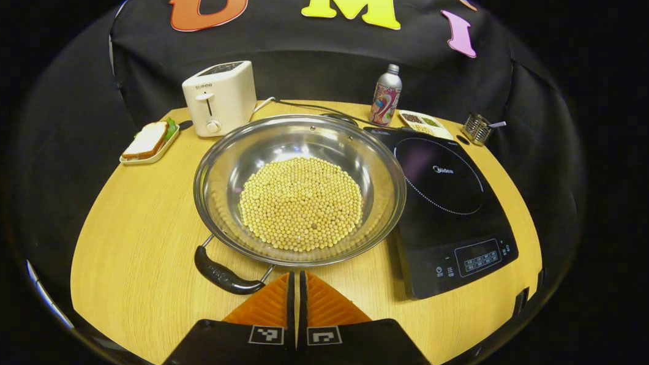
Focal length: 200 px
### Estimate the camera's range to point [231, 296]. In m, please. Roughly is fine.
Looks like 0.16 m.

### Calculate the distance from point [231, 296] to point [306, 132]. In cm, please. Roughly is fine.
My estimate is 28 cm.

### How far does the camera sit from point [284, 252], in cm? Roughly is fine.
About 20 cm from the camera.

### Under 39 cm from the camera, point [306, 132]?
yes

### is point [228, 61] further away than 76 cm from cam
no

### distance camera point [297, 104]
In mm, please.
I'd say 509 mm.

